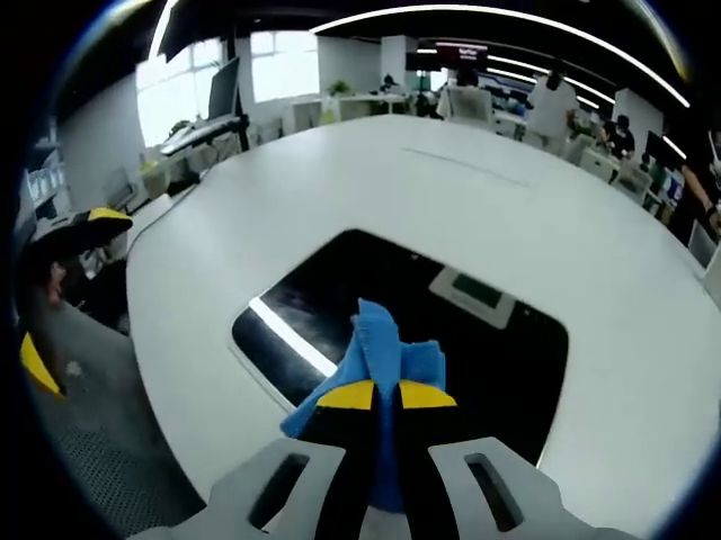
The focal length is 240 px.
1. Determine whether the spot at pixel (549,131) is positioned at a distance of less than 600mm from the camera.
no
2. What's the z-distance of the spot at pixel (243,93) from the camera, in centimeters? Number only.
325.5
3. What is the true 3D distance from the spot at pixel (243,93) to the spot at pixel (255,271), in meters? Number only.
5.453
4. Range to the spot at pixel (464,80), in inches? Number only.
55.0
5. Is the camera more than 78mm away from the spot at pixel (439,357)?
yes
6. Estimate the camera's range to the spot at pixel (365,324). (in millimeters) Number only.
130
